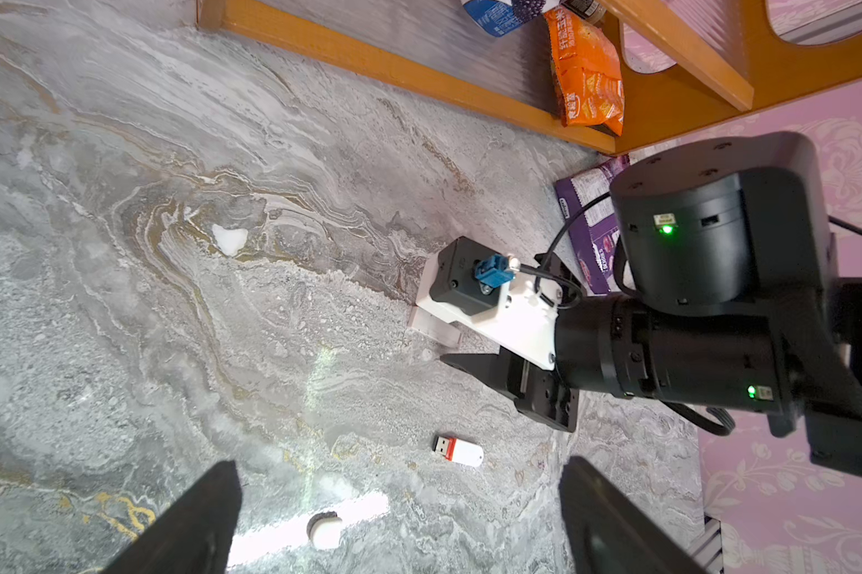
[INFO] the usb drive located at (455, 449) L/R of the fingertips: right
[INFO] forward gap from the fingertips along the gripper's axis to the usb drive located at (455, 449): 157 mm
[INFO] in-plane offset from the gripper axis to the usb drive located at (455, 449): right by 47 mm; down by 189 mm
